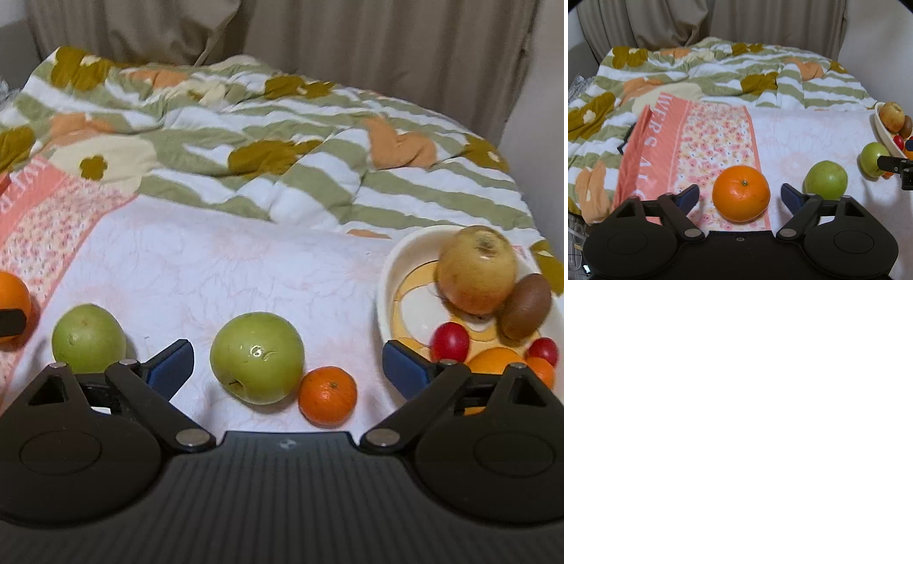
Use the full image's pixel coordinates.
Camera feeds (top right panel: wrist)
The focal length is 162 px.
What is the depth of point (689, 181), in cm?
19.1
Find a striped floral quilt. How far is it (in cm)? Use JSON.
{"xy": [718, 70], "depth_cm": 67.2}
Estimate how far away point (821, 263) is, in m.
0.040
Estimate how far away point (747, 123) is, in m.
0.252
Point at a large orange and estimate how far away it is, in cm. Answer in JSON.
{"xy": [740, 193], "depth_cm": 14.2}
